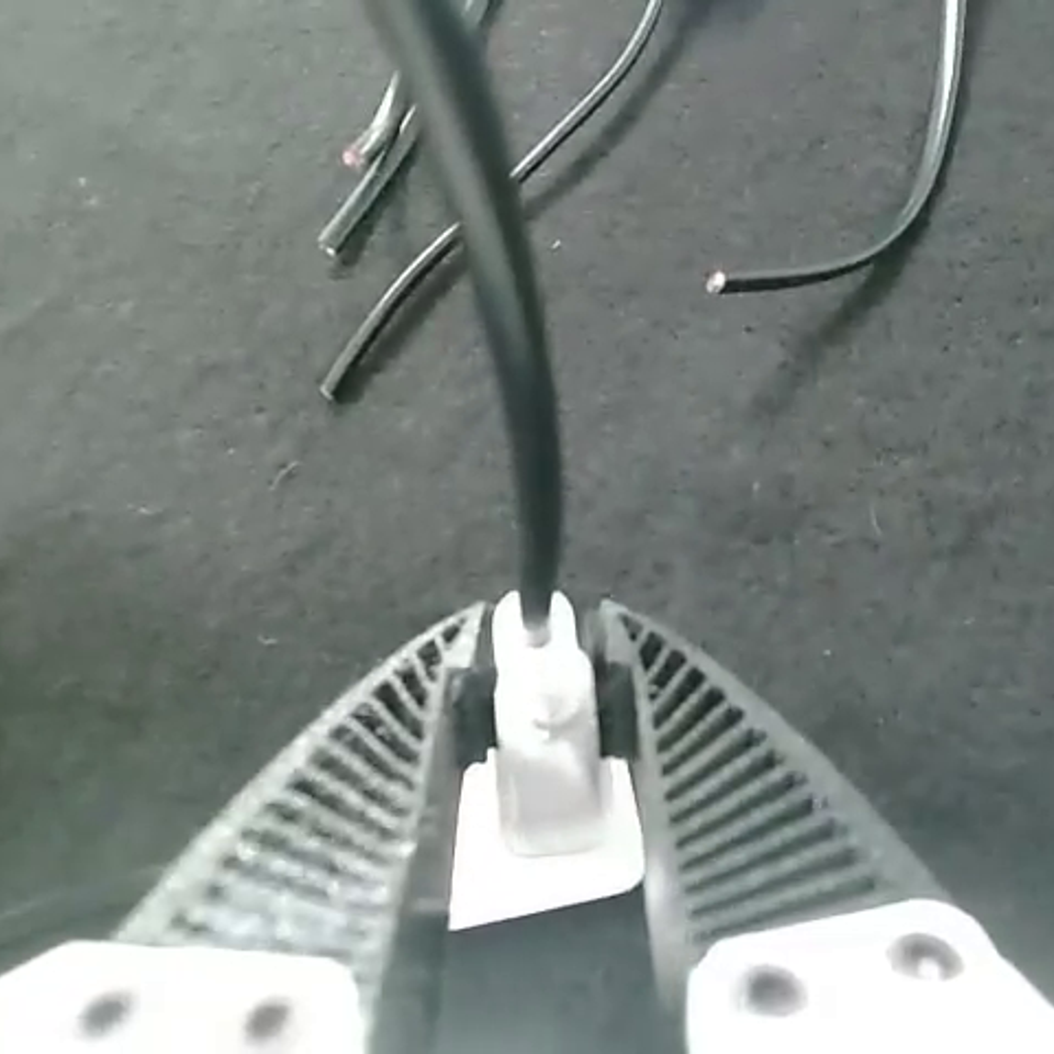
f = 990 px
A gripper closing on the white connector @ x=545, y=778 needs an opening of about 1.2 cm.
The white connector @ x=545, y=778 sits 12.2 cm from the camera.
